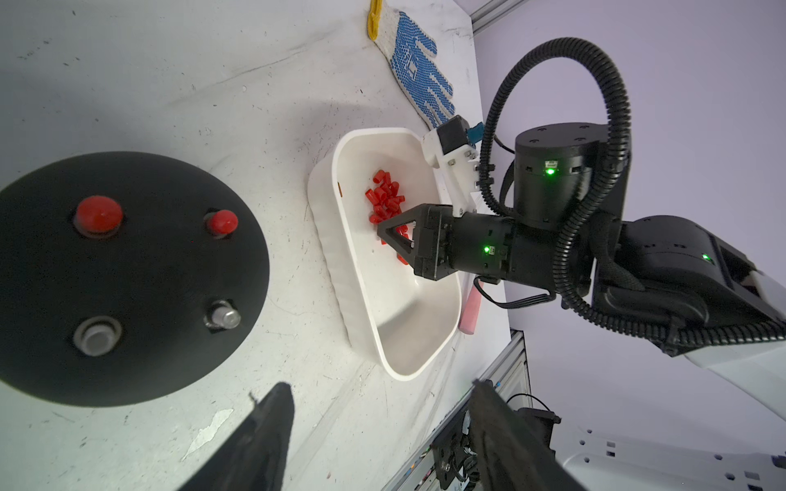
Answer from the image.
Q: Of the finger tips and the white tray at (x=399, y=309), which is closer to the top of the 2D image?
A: the white tray at (x=399, y=309)
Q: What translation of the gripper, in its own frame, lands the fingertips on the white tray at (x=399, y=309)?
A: 1.8 centimetres to the right, 16.1 centimetres down, 23.8 centimetres forward
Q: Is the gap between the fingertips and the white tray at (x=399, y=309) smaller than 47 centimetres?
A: yep
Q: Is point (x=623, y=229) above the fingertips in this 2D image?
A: yep
